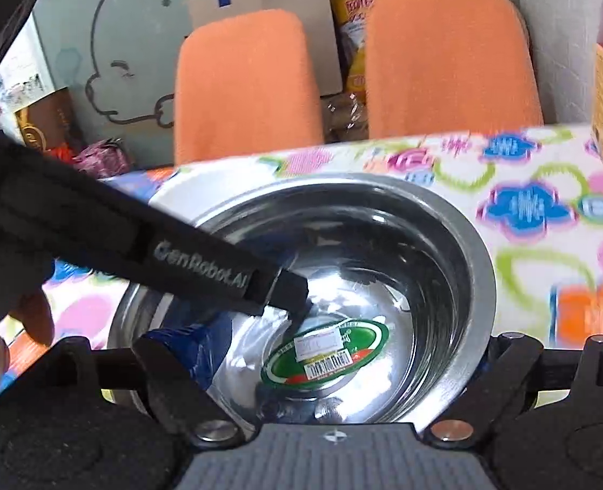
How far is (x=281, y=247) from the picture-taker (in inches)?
6.92

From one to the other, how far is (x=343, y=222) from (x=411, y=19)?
755mm

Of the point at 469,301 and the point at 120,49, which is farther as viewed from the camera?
the point at 120,49

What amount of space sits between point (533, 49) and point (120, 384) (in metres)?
1.293

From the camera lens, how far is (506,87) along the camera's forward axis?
719mm

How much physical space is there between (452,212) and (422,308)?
3.7 cm

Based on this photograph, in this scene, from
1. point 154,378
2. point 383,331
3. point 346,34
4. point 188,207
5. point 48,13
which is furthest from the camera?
point 48,13

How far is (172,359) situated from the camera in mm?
85

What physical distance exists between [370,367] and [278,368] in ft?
0.110

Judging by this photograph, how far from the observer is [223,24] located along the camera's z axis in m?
0.808

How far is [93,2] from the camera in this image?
1.249 m

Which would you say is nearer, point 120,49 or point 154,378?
point 154,378

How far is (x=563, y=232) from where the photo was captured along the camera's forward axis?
0.841 feet

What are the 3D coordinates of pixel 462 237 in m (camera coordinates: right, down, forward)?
(0.052, -0.002, 0.123)

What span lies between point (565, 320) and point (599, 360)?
0.159 m

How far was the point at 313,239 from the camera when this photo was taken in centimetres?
17.2

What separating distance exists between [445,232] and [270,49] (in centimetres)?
78.0

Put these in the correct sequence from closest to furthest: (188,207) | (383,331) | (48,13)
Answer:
(383,331), (188,207), (48,13)

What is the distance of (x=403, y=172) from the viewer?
374mm

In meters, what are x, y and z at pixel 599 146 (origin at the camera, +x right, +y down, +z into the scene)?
(0.301, -0.096, 0.319)

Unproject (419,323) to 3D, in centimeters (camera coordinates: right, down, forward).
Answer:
(4.3, 2.9, 14.2)

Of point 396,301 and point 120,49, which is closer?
point 396,301

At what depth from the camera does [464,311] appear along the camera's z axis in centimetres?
11.1
